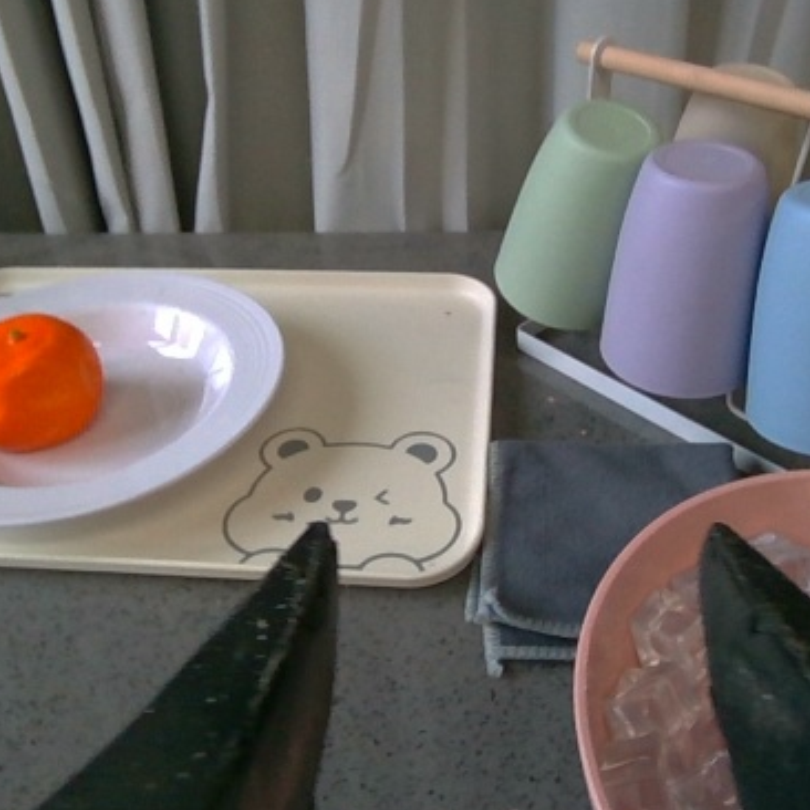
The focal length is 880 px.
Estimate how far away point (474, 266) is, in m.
0.64
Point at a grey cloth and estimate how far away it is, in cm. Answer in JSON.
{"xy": [567, 501], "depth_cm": 41.5}
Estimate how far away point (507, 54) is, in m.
0.62
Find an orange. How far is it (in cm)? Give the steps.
Position in the image: (27, 379)
Endpoints: (26, 315), (26, 450)
Apparent size = 450 - 315 = 135 px
Real size ≈ 7.2 cm
Distance = focal length · real size / apparent size = 880 · 7.2 / 135 = 46.9 cm
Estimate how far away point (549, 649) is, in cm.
35.5
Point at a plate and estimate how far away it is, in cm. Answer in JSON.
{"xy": [189, 350], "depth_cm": 53.8}
